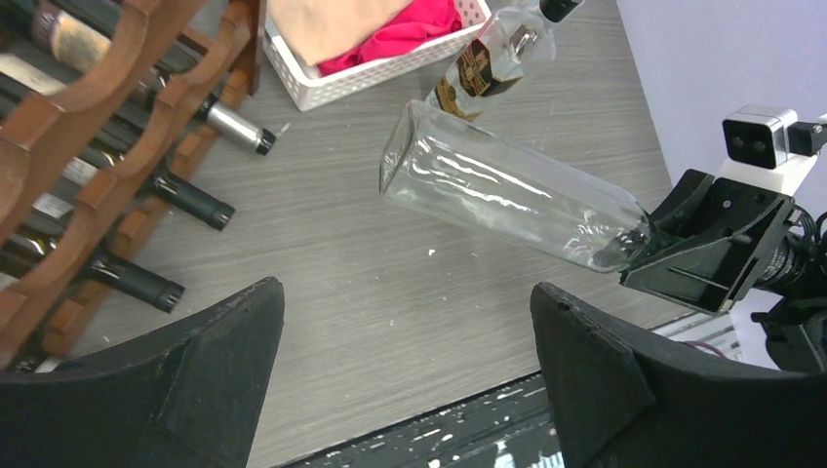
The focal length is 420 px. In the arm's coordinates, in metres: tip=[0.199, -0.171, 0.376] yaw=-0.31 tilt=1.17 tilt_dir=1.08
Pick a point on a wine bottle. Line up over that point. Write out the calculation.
Wine bottle: at (101, 155)
Going straight down, the gripper lands at: (284, 328)
Gap right in the image ~ -0.180 m
Gap up in the image ~ 0.146 m
Image right, in the arm's axes = (cos(yaw), sin(yaw)) = (cos(-0.31), sin(-0.31)) = (0.952, -0.305)
Image up, in the arm's axes = (-sin(yaw), cos(yaw)) = (0.305, 0.952)
Move = gap right * image right + gap up * image up = -0.180 * (0.952, -0.305) + 0.146 * (0.305, 0.952) = (-0.127, 0.194) m
Goal = tip + move = (0.199, -0.171) + (-0.127, 0.194) = (0.072, 0.023) m
Distance to move = sqrt((-0.127)**2 + 0.194**2) = 0.232 m
Lined up before the move (within 0.02 m)? 0.232 >= 0.02, so no
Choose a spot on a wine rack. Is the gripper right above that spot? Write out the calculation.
Wine rack: at (56, 121)
Going straight down, the gripper lands at: (284, 328)
Gap right in the image ~ -0.146 m
Gap up in the image ~ 0.086 m
Image right, in the arm's axes = (cos(yaw), sin(yaw)) = (cos(-0.31), sin(-0.31)) = (0.952, -0.305)
Image up, in the arm's axes = (-sin(yaw), cos(yaw)) = (0.305, 0.952)
Move = gap right * image right + gap up * image up = -0.146 * (0.952, -0.305) + 0.086 * (0.305, 0.952) = (-0.113, 0.126) m
Goal = tip + move = (0.199, -0.171) + (-0.113, 0.126) = (0.086, -0.045) m
Distance to move = sqrt((-0.113)**2 + 0.126**2) = 0.169 m
Lined up (within 0.02 m)? 0.169 >= 0.02, so no
